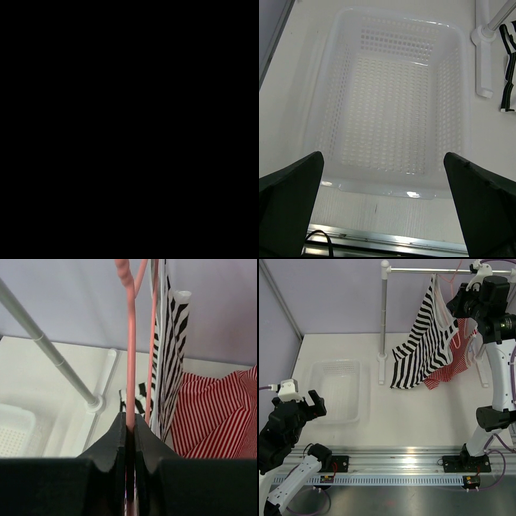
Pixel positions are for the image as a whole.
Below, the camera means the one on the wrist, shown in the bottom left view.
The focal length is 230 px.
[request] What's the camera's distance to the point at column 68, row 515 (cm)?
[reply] 3.1 cm
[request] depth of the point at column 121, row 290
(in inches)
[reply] 20.1 in
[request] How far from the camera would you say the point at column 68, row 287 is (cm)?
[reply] 55.0 cm
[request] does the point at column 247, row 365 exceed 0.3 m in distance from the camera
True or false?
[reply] true
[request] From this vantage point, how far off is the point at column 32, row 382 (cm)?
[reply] 77.4 cm
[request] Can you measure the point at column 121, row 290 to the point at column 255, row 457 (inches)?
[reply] 16.8 in
